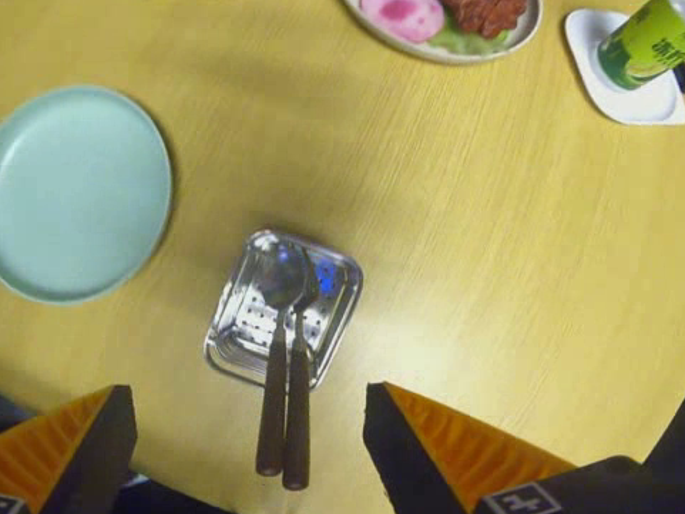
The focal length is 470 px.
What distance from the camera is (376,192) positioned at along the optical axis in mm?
357

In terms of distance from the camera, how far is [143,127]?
343 mm

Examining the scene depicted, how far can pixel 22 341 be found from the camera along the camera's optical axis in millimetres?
339

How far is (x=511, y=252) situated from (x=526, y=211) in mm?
40

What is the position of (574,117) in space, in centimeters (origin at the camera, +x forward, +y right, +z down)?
(36.5, 21.4, -13.4)

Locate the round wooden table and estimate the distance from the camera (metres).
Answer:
(514, 257), 0.356 metres

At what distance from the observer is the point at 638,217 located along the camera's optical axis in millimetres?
360

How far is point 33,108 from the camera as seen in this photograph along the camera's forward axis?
0.325 metres

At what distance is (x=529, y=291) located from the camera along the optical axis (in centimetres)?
35.4

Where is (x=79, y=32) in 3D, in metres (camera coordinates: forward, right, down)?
(0.358, -0.254, -0.257)

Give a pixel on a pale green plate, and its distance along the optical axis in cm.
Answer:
(71,194), 34.4 cm

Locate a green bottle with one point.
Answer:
[665, 29]

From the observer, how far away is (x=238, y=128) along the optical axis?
0.358 m

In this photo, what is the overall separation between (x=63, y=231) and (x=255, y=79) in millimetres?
223

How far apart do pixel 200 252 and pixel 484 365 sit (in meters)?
0.246

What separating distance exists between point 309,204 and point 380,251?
0.068 m

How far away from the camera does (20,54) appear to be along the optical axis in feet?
1.160

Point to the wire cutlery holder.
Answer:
(247, 308)

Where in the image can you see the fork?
(299,369)
